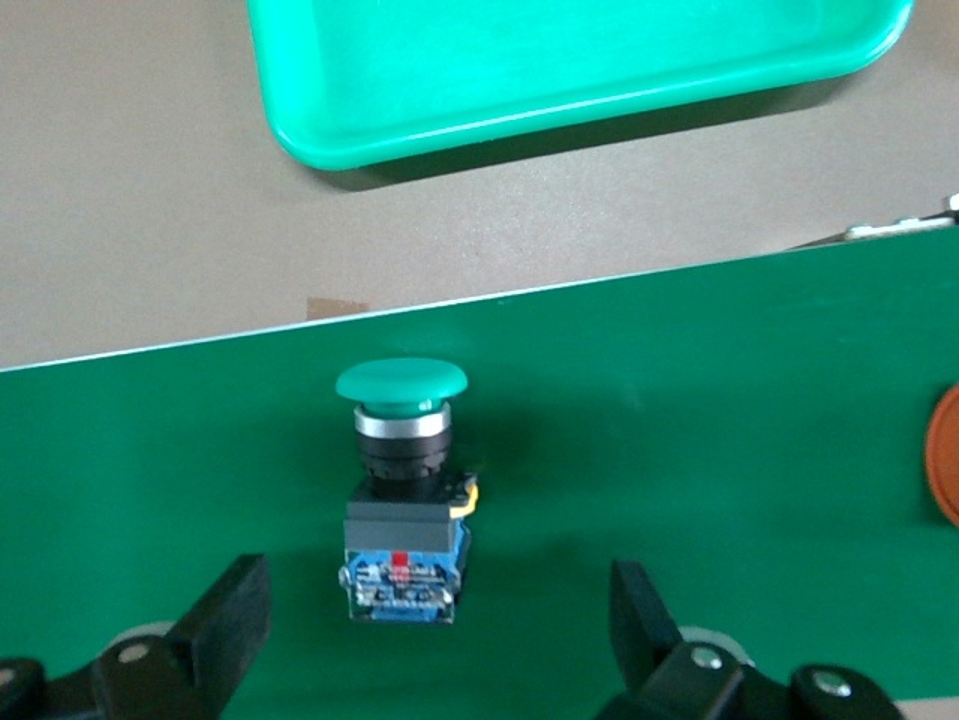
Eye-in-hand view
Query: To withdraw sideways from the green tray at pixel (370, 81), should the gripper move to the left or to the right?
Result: right
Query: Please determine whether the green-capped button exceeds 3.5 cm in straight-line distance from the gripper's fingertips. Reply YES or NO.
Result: YES
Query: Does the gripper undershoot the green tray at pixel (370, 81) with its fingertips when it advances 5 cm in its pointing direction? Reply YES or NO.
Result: YES
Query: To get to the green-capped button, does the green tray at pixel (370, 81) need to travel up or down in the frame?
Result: down
